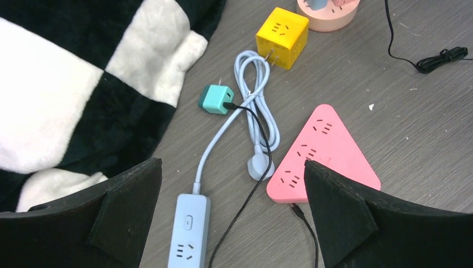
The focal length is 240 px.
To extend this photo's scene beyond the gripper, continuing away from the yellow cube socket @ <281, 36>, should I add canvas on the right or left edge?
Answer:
Left
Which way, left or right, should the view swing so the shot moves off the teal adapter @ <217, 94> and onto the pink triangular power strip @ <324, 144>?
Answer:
Right
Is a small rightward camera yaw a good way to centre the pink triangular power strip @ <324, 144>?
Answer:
Yes
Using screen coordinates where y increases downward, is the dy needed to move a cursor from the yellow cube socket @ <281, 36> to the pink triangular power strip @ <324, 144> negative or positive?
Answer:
Positive
